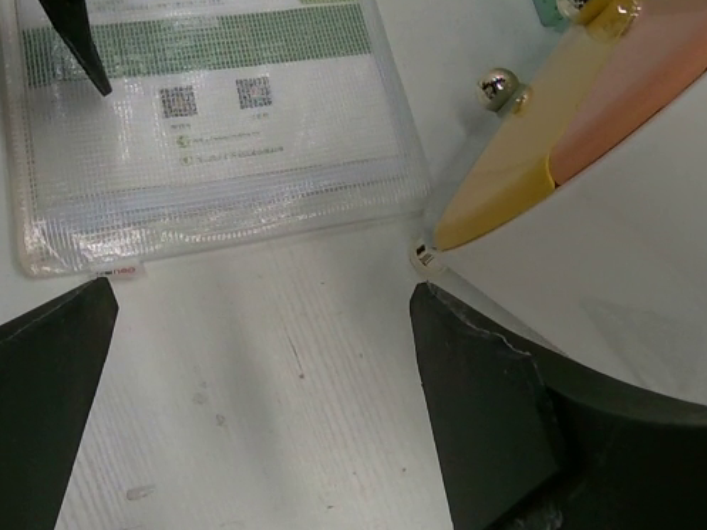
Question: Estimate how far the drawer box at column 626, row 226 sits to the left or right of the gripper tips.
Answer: 9.8 cm to the right.

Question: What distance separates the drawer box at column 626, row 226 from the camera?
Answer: 14.9 cm.

